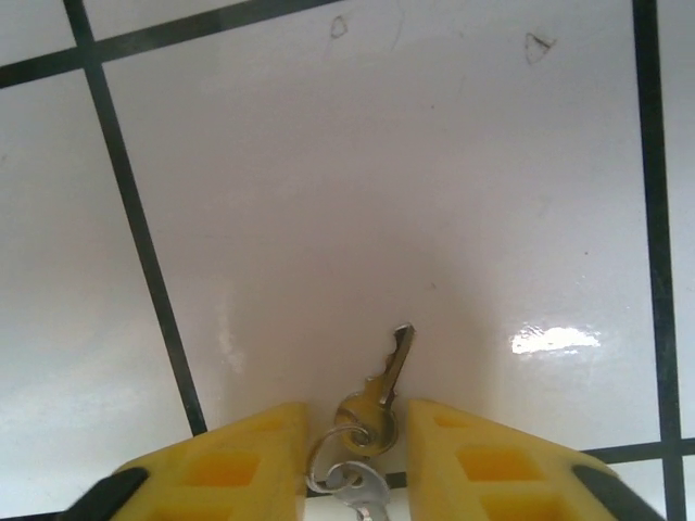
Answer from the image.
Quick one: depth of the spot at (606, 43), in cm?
7.4
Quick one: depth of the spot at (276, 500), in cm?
6.1
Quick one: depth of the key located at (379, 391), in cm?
9.0
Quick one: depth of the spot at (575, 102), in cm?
7.6
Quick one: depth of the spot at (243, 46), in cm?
7.9
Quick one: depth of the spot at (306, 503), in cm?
9.8
